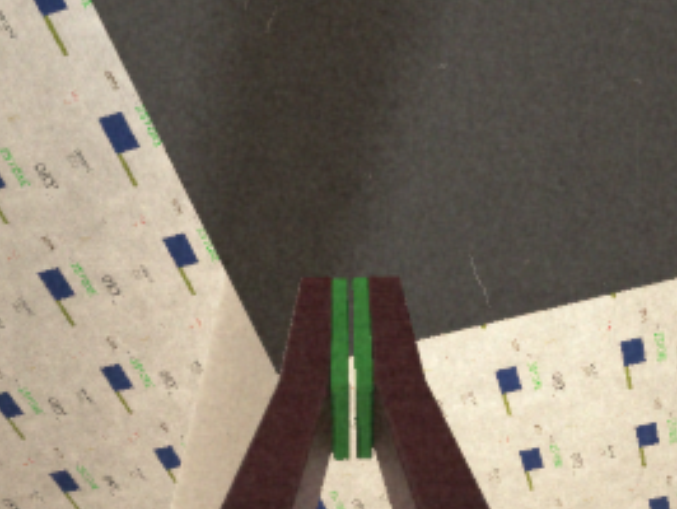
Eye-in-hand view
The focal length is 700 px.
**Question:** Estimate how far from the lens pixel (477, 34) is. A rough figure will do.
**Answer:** 34 cm.

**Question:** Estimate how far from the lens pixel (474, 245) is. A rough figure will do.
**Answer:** 42 cm.

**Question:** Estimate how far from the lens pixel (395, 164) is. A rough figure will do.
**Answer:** 39 cm.

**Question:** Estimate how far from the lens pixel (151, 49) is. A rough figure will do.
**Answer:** 35 cm.

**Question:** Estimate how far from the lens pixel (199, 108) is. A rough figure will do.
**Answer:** 37 cm.

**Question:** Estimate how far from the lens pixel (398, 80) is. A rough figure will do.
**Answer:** 36 cm.

